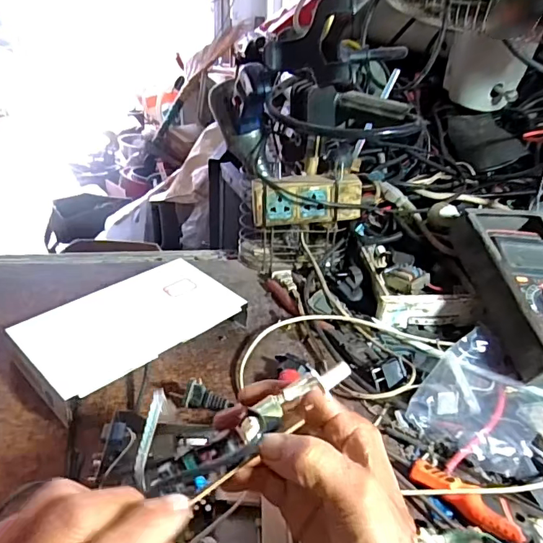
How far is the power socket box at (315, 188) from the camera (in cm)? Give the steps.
Opposite edges: (251, 204), (362, 196)
True span ≈ 14.0 cm
Span in pixels = √((362 - 251)² + (204 - 196)²) = 111 px
Focal length ≈ 490 px
Depth = focal length × true span / span in pixels = 490 × 14.0 / 111 = 61.8 cm
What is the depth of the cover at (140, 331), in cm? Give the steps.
Opposite edges: (30, 384), (204, 272)
True span ≈ 22.5 cm
Span in pixels = √((204 - 30)² + (384 - 272)²) = 207 px
Depth = focal length × true span / span in pixels = 490 × 22.5 / 207 = 53.3 cm
